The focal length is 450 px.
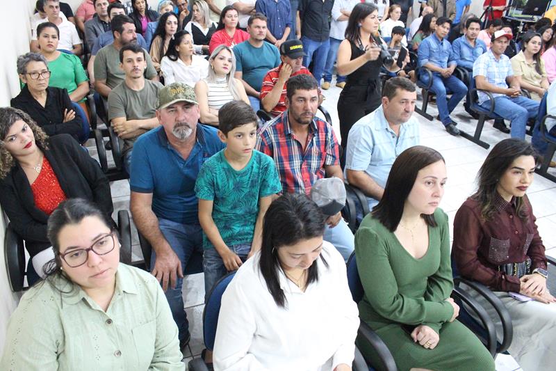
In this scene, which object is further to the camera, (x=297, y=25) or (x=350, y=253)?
(x=297, y=25)

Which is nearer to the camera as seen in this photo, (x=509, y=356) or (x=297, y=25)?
(x=509, y=356)

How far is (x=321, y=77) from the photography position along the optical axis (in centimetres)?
676

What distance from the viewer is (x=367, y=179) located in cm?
270

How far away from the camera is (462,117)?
589 cm

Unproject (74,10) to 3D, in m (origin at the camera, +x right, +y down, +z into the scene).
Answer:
(-2.88, -2.46, 6.35)

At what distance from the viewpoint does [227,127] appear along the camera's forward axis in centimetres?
206

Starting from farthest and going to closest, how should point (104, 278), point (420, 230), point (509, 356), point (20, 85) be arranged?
point (20, 85) > point (509, 356) > point (420, 230) > point (104, 278)

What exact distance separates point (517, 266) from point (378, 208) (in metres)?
0.81

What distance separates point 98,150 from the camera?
119 inches

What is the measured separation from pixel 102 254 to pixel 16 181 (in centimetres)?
117

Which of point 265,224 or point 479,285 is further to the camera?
point 479,285

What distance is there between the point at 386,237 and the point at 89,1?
5.72m

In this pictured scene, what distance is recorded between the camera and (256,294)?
4.76 ft

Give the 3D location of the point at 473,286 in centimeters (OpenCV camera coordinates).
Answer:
(86, 44, 198)

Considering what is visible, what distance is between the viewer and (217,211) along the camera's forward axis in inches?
85.9

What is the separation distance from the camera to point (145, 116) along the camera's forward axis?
3285 mm

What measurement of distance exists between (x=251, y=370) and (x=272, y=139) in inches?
55.9

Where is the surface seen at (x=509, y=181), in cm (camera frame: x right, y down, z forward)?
(108, -2, 209)

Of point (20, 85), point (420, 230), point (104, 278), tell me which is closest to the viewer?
point (104, 278)

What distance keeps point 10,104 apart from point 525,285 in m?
3.18

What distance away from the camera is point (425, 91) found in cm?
575

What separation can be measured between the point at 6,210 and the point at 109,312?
1.13 m
